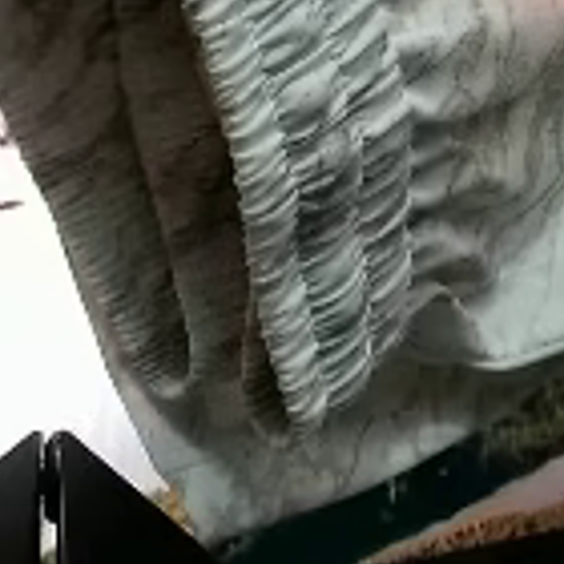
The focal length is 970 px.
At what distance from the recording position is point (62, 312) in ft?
0.98

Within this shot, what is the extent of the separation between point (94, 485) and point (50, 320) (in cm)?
17.1

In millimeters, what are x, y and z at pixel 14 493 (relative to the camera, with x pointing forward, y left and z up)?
(130, 37, -29)

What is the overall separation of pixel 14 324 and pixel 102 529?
0.609ft

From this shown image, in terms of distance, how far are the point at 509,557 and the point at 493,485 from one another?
0.04m

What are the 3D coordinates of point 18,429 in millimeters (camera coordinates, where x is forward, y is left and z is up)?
(299, 83, -47)

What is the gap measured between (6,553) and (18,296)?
19.0 cm

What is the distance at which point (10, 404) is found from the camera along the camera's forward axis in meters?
0.29

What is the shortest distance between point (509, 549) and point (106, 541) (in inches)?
12.55

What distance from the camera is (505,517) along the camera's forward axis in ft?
1.31

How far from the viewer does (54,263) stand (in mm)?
295

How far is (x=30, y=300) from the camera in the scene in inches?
11.61

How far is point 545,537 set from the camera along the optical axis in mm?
411

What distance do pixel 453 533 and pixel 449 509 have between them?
11 mm

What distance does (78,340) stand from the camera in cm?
30.3

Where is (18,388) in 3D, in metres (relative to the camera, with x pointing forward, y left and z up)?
(0.295, 0.082, -0.033)

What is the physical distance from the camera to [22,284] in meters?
0.29

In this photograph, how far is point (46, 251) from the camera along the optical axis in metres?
0.29
